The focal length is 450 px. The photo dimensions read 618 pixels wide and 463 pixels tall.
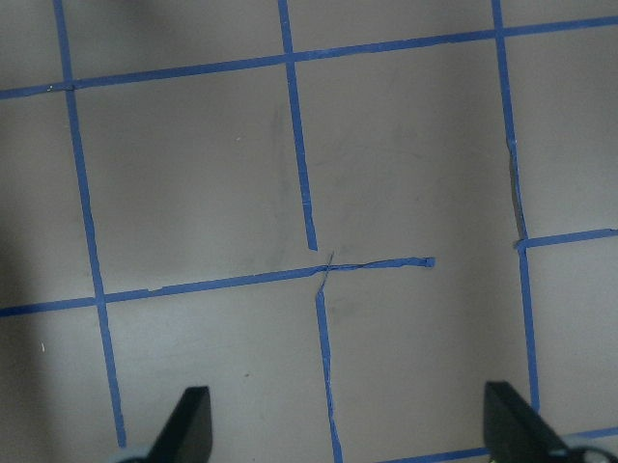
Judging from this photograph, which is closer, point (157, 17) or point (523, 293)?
point (157, 17)

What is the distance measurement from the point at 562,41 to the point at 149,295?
1.803 ft

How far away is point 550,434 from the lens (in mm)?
112

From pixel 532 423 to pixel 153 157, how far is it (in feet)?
1.530

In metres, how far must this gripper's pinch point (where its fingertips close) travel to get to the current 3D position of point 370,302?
0.362

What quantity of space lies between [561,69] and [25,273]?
0.647m

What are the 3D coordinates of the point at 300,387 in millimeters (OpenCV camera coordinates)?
(-11, 179, 521)

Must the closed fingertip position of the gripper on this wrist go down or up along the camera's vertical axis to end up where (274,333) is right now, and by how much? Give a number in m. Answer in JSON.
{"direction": "down", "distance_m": 0.058}

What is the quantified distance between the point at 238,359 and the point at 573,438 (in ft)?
1.348

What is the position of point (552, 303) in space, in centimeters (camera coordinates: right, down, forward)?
(28.4, 8.2, 52.5)

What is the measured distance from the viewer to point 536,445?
0.111 m

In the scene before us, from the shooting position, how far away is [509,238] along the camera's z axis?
0.518 m

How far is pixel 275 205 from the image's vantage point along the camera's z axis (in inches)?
19.95

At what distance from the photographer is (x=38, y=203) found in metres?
0.496

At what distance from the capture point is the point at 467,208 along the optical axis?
51.4 centimetres

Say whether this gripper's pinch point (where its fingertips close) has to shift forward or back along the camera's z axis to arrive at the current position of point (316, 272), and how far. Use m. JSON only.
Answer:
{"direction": "forward", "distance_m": 0.352}

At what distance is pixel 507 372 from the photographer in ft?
1.732

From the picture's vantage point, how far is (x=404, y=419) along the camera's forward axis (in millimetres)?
527

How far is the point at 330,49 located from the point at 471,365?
0.397 m

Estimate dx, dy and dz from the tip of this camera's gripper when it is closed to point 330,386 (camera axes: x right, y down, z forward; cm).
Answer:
(1.2, 12.1, 36.1)

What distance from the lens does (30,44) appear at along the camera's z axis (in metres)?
0.486

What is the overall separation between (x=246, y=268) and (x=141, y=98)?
22.1 centimetres

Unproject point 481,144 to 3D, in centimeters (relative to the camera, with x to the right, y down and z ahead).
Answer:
(19.5, -10.1, 51.0)
